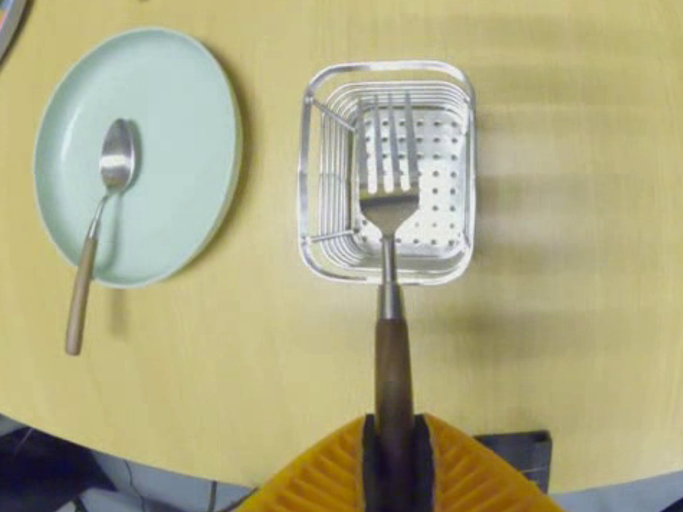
| sensor-to-round matte plate located at (186, 122) distance | 301 mm |
| estimated depth of point (269, 130) | 294 mm |
| the wood-handled spoon located at (118, 154) distance from viewpoint | 317 mm |
| closer to camera (point (271, 292) vs point (28, 246)) | point (271, 292) |
| farther object (point (574, 35) | point (260, 46)) | point (260, 46) |
| lens-to-point (502, 311) distance | 261 mm |
| estimated depth of point (493, 33) | 250 mm |
